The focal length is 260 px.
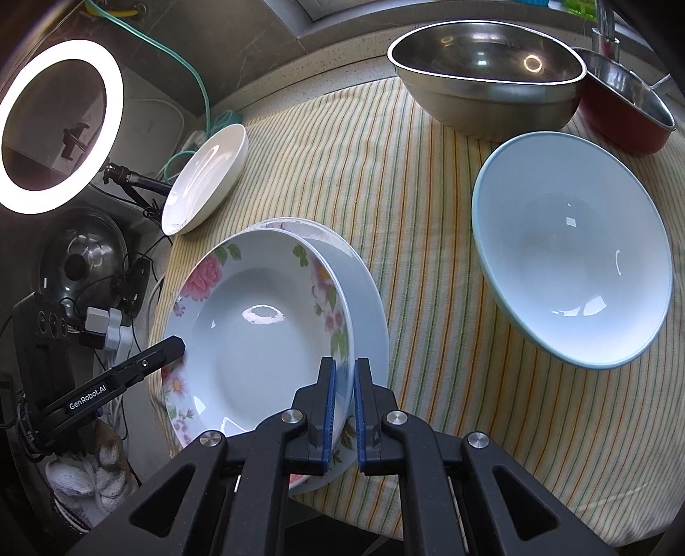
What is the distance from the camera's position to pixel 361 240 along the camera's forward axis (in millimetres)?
184

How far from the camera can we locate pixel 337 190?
0.20 metres

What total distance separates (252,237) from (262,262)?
19 millimetres

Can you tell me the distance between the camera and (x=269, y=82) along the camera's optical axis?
37.9cm

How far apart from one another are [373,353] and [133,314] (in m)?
0.54

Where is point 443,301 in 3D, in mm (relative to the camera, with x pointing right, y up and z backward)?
(59, -2, -148)

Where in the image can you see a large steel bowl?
[484, 86]

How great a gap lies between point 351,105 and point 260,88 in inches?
12.59

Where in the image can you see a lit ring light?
(56,124)

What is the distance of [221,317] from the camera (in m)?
0.20

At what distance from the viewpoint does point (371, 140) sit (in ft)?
0.66

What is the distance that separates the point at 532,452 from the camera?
3.97 inches

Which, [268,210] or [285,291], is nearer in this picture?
[285,291]

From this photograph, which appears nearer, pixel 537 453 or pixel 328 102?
pixel 537 453

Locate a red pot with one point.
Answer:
(625,107)

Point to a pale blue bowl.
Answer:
[574,265]

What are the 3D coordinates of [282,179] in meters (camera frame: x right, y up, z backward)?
(-0.061, 0.117, -0.241)

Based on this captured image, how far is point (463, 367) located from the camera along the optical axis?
135 mm

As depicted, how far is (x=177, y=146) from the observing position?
46.2cm

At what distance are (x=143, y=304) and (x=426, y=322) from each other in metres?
0.53

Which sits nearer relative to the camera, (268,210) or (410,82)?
(410,82)
